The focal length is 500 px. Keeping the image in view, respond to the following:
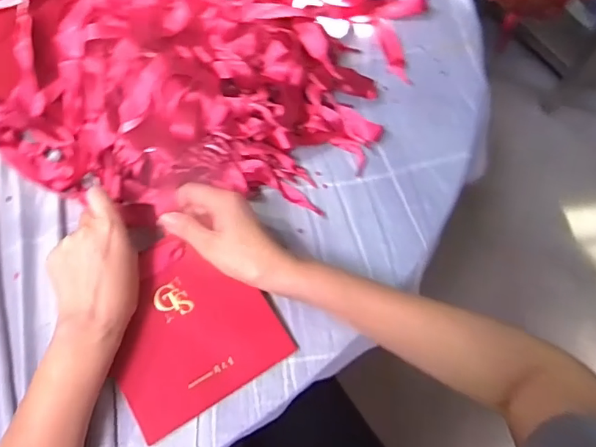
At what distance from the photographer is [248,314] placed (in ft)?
1.402

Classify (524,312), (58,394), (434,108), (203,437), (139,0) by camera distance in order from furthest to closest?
(524,312) → (434,108) → (139,0) → (203,437) → (58,394)

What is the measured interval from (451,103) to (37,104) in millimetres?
452

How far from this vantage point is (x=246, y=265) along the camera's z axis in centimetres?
40.7

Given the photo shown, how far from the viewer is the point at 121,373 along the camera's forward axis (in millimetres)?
387

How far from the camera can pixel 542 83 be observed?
1833 millimetres

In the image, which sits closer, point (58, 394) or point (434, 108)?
point (58, 394)

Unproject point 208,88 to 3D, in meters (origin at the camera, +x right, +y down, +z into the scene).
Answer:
(-0.090, -0.134, 0.478)

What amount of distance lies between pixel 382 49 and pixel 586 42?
133.5 centimetres

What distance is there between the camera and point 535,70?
183.2 centimetres

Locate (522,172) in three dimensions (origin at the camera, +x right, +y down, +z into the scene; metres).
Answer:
(0.643, -0.157, 1.636)

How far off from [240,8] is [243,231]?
0.275 m

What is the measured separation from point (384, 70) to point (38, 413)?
52.1 centimetres

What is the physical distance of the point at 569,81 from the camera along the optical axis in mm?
1737

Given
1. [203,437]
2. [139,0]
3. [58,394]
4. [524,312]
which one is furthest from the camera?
[524,312]

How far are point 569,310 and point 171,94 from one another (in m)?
1.393

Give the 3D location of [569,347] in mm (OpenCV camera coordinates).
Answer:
(684, 317, 1502)

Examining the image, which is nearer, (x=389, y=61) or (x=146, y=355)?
(x=146, y=355)

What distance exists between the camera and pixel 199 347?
1.345ft

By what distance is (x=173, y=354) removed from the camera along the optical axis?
403 millimetres

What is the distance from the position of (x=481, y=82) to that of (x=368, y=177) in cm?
20.2

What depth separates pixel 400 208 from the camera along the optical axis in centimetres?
52.4

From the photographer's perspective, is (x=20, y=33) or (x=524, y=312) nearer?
(x=20, y=33)
